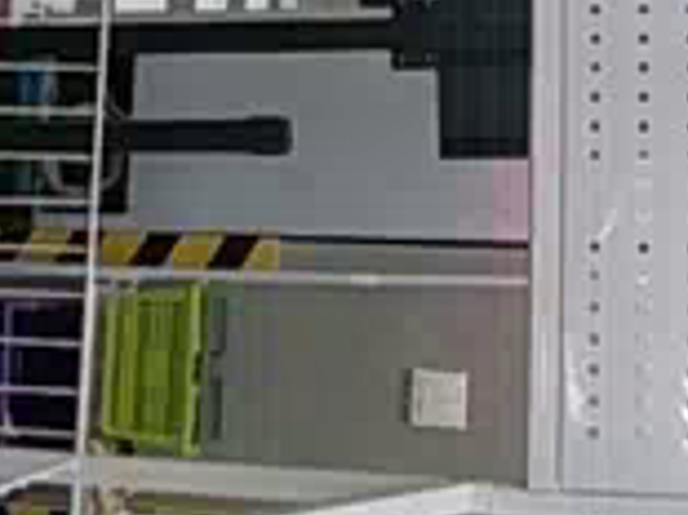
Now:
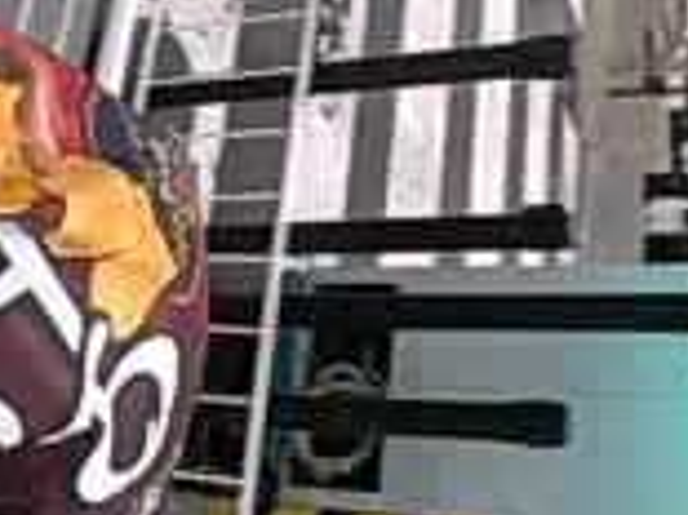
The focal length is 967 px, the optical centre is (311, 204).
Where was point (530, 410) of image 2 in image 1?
[257, 124]
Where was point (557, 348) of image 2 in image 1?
[276, 69]
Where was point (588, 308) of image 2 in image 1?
[300, 34]
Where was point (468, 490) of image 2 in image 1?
[204, 200]
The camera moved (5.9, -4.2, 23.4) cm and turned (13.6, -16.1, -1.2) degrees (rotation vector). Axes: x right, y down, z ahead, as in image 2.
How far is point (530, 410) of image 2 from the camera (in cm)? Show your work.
In image 1: (257, 124)
Lens distortion: small
Without the rotation = (257, 124) rotated by (-13.6, 16.1, 1.2) degrees = (534, 359)
Shift in y = 359 − 410 = -51 px
Pixels from centre = 359 − 204 = 155 px
Depth = (focal length × move down − pixels from centre × move ahead) / shift = (967 × (-4.2) − 155 × 23.4) / (-51) = (-4061.4 − 3627) / (-51) = -7688.4 / (-51) = 150.8 cm
